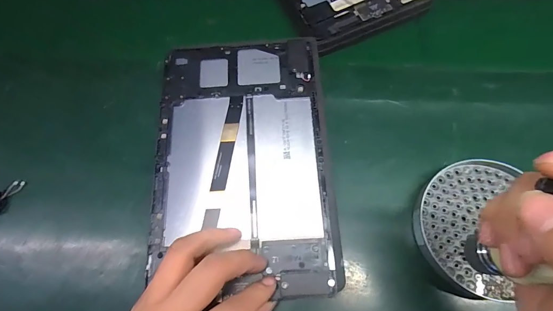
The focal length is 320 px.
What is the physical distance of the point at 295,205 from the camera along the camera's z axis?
277mm

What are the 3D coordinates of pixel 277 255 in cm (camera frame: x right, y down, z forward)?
(0.1, 8.0, 25.5)

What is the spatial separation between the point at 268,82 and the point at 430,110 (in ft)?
0.547

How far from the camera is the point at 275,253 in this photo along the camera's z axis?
25.6 cm

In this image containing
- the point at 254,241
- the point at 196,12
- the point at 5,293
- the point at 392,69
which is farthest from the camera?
the point at 196,12

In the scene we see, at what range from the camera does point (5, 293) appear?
0.288 meters

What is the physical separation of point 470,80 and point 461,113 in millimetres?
59

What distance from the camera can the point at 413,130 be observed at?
0.318m

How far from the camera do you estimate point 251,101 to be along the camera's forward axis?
0.305m

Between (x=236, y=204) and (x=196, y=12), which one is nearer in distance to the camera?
(x=236, y=204)

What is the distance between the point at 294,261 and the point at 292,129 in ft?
0.383

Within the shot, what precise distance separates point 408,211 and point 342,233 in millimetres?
66

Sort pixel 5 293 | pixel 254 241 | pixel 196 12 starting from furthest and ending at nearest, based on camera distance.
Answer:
pixel 196 12, pixel 5 293, pixel 254 241

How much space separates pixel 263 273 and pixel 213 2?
143.1 cm

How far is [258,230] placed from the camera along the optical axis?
26.6 cm

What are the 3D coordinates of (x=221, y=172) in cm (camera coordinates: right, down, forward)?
(-4.9, 1.5, 28.4)

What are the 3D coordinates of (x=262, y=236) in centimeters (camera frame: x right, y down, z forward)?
(-1.1, 6.8, 26.5)

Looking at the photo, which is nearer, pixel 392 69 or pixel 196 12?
pixel 392 69

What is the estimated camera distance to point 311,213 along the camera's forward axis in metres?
0.275

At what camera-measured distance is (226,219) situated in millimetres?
272

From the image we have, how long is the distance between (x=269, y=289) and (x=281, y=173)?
0.097m

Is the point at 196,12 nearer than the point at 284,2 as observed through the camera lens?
No

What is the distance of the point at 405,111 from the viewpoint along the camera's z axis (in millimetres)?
323
